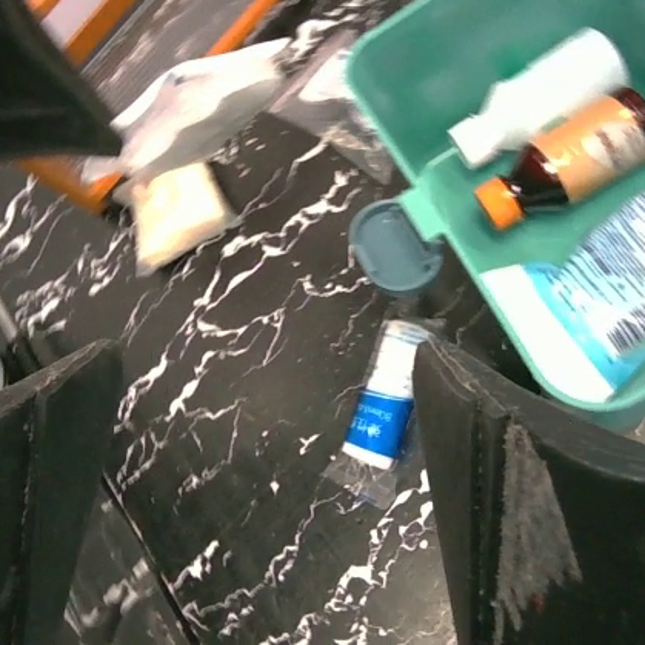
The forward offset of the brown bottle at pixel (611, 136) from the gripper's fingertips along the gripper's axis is 179 millimetres.
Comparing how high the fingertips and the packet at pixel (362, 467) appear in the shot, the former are higher.
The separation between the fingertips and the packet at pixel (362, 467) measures 237 millimetres.
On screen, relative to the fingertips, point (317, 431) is lower.
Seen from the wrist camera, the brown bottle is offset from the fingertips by 178 millimetres to the right.
